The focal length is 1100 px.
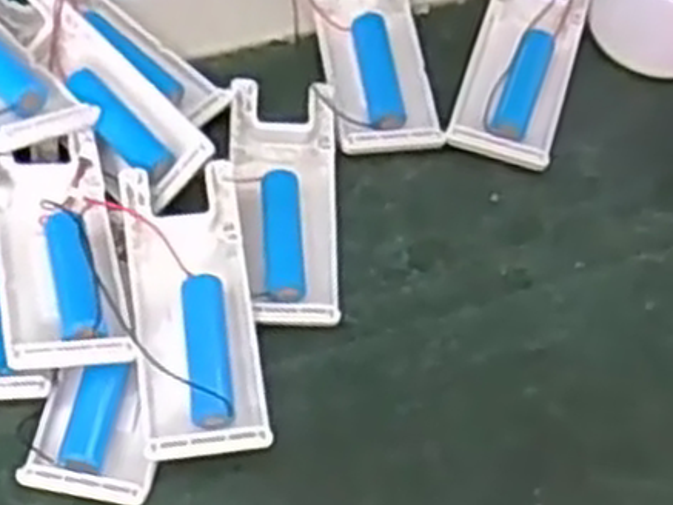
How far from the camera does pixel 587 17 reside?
465 millimetres

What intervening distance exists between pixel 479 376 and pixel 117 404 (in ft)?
0.402

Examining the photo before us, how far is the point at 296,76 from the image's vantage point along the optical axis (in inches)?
16.91

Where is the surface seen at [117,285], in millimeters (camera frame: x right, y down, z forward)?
(-72, 11, 361)

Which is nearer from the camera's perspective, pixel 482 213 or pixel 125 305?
pixel 125 305

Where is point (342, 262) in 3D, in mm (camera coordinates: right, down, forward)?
(2, 4, 394)

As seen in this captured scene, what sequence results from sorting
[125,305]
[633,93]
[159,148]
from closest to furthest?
1. [125,305]
2. [159,148]
3. [633,93]

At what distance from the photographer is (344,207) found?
0.408 meters

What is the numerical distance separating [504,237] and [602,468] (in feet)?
0.312

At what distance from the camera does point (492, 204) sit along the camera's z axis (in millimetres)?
419

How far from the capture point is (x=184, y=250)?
0.370 metres

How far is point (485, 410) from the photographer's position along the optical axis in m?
0.368

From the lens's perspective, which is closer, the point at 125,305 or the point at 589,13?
the point at 125,305

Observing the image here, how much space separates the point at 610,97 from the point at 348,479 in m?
0.200

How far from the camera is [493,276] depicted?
1.310 ft

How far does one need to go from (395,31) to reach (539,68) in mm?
59

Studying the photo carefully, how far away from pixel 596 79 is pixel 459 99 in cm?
6.1

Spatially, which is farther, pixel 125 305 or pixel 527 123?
pixel 527 123

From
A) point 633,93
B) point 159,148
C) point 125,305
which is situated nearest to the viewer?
point 125,305

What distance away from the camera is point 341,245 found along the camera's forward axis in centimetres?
39.8

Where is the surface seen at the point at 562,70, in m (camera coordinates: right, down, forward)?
(0.089, -0.071, 0.447)

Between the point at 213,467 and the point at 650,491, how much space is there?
0.143 metres

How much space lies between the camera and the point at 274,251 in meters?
0.382
